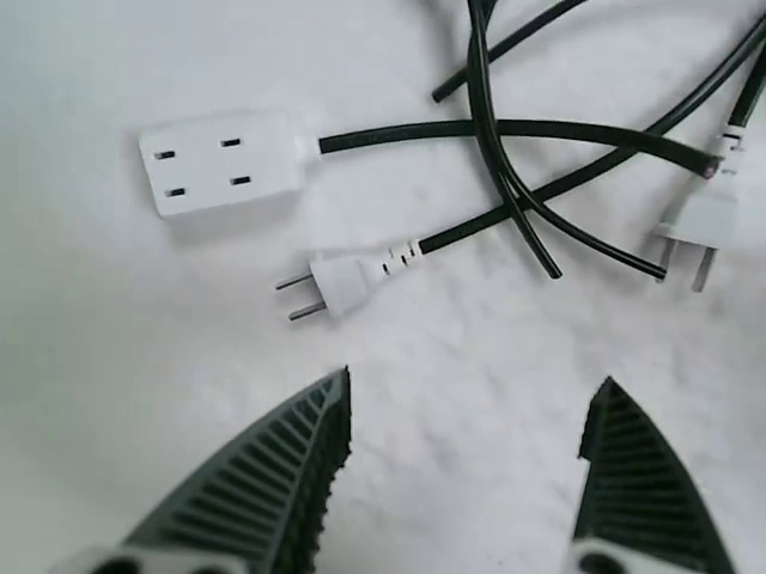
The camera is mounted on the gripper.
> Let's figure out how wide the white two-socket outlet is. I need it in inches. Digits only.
1.1
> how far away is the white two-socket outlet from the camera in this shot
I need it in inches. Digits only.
6.8
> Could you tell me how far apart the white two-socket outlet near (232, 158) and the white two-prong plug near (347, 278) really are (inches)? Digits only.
2.2
